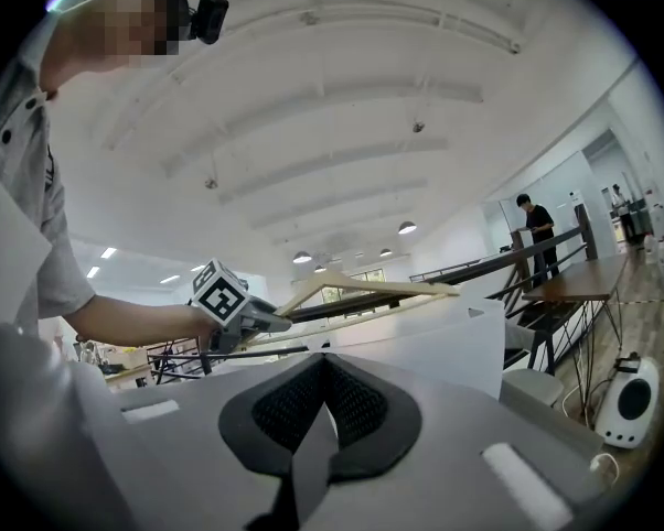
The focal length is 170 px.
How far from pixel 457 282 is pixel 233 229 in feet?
16.096

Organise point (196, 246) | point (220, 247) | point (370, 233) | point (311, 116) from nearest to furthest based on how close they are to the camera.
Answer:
1. point (311, 116)
2. point (196, 246)
3. point (220, 247)
4. point (370, 233)

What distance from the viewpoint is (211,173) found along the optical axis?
8.367ft

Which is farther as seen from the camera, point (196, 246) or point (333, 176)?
point (333, 176)

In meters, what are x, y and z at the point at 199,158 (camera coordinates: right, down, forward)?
(-2.248, -1.873, 2.106)

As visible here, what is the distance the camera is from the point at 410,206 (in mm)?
5545

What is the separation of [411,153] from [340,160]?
171.5 centimetres

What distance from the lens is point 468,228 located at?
3.698m

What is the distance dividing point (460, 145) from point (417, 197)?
7.455 feet

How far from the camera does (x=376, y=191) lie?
14.827 feet

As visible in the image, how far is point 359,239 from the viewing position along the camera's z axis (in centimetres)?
711.1

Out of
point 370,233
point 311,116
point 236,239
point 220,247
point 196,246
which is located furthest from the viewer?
point 370,233

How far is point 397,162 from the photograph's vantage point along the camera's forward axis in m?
3.555

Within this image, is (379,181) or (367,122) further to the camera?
(379,181)

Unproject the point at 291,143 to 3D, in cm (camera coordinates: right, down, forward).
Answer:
(-71.5, -224.0, 263.4)

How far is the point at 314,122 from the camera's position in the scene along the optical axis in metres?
2.309

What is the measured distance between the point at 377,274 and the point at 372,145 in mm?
5519

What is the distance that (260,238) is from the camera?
18.371ft

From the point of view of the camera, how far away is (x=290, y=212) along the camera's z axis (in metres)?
4.649

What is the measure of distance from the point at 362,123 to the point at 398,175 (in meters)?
1.950

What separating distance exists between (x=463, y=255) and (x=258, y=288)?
21.764ft

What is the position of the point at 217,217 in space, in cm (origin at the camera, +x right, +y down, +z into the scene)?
(-279.4, -120.5, 354.1)

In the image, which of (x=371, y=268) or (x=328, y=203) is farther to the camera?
(x=371, y=268)
